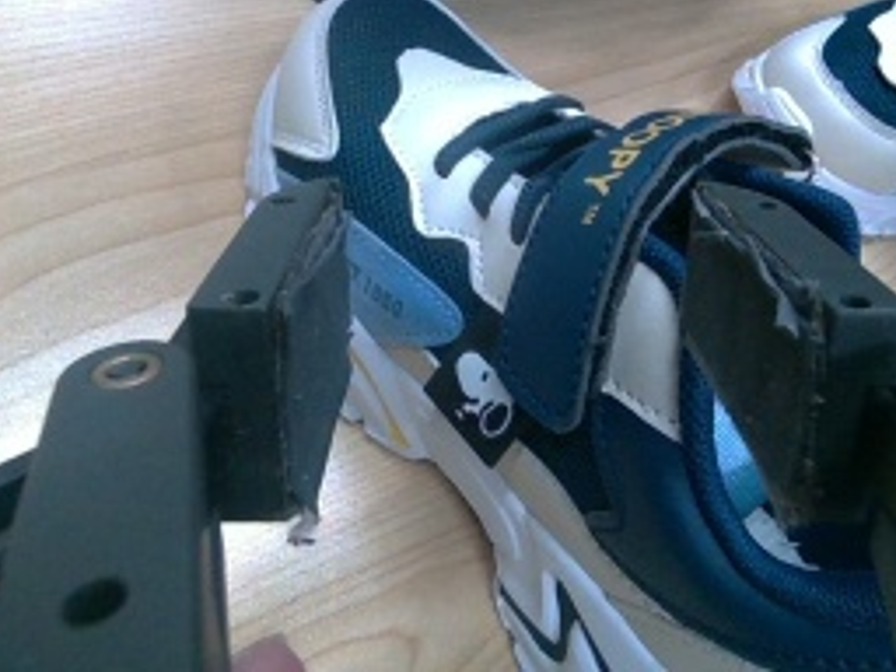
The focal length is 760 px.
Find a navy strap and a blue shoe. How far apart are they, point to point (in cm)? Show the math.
Navy strap: at (635, 166), depth ≈ 12.1 cm
Blue shoe: at (526, 383), depth ≈ 13.3 cm
Gap in the image plane ≈ 4.0 cm
Depth gap = 13.3 - 12.1 = 1.2 cm
Total distance = sqrt(gap in the image plane^2 + depth gap^2) = sqrt(4.0^2 + 1.2^2) = 4.2 cm
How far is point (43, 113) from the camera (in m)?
0.203
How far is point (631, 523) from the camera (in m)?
0.127
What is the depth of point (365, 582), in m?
0.169
